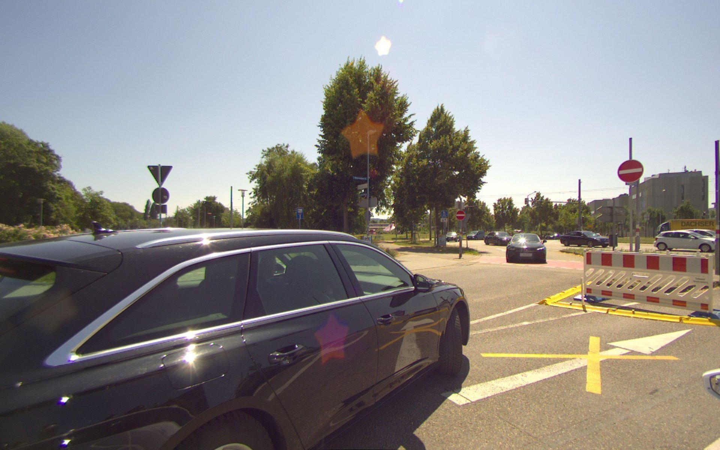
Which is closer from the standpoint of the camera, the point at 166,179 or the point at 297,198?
the point at 166,179

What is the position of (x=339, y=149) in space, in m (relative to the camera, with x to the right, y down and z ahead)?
(-1.39, -4.44, 21.84)

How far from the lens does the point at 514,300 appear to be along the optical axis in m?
7.62

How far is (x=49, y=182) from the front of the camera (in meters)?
62.0

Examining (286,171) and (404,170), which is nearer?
(404,170)

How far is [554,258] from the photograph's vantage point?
18.9m

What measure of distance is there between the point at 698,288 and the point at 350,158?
17587mm

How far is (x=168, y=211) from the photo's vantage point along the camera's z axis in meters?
13.4

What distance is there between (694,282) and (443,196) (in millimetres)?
20698

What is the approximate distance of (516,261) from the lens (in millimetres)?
17216

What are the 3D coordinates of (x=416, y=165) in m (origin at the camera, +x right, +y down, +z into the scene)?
(4.51, -5.00, 31.13)

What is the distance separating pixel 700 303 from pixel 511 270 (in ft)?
22.1

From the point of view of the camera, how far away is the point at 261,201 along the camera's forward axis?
47.4 meters

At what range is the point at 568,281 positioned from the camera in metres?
10.5

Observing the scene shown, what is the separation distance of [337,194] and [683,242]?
25.6m

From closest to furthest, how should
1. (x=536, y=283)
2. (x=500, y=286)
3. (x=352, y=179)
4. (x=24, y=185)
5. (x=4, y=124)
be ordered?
1. (x=500, y=286)
2. (x=536, y=283)
3. (x=352, y=179)
4. (x=24, y=185)
5. (x=4, y=124)

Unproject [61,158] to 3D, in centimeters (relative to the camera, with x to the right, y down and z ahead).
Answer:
(-5456, -1198, 6681)

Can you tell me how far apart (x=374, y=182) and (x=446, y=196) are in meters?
7.60

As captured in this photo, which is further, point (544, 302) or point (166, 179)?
point (166, 179)

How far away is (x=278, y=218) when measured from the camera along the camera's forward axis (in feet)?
146

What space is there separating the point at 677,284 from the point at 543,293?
3870 mm

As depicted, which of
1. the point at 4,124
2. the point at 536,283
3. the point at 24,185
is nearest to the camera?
the point at 536,283

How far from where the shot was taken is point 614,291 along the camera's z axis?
7.85 metres
